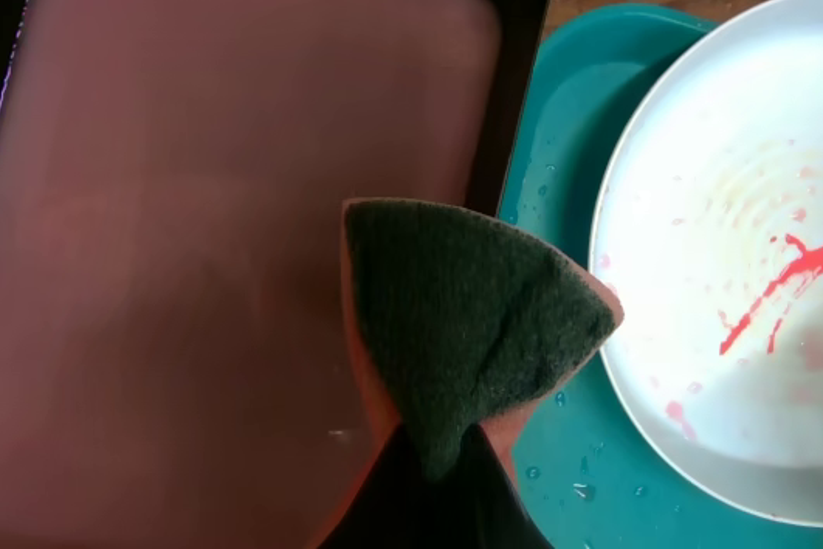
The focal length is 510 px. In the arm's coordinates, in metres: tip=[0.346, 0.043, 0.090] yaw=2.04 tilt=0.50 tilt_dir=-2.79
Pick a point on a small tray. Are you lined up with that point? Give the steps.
Small tray: pixel (608, 500)
Spot straight below the gripper: (416, 372)
Error right in the picture: about 0.074 m
Error up in the picture: about -0.050 m
Picture right, in the arm's axes = (cos(yaw), sin(yaw)) = (cos(2.04), sin(2.04)) = (-0.452, 0.892)
Picture up, in the arm's axes = (-sin(yaw), cos(yaw)) = (-0.892, -0.452)
Move = error right * picture right + error up * picture up = 0.074 * (-0.452, 0.892) + (-0.050) * (-0.892, -0.452) = (0.011, 0.089) m
Target = tip + move = (0.346, 0.043) + (0.011, 0.089) = (0.357, 0.132) m
Distance to move = sqrt(0.011^2 + 0.089^2) = 0.090 m
Lined up (within 0.02 m)? 0.090 >= 0.02, so no
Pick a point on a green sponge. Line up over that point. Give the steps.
Green sponge: pixel (484, 318)
Spot straight below the gripper: (416, 372)
Error right in the picture: about 0.008 m
Error up in the picture: about 0.025 m
Picture right, in the arm's axes = (cos(yaw), sin(yaw)) = (cos(2.04), sin(2.04)) = (-0.452, 0.892)
Picture up, in the arm's axes = (-sin(yaw), cos(yaw)) = (-0.892, -0.452)
Move = error right * picture right + error up * picture up = 0.008 * (-0.452, 0.892) + 0.025 * (-0.892, -0.452) = (-0.026, -0.004) m
Target = tip + move = (0.346, 0.043) + (-0.026, -0.004) = (0.320, 0.039) m
Distance to move = sqrt((-0.026)^2 + (-0.004)^2) = 0.026 m
Lined up before the move (within 0.02 m)? 0.026 >= 0.02, so no
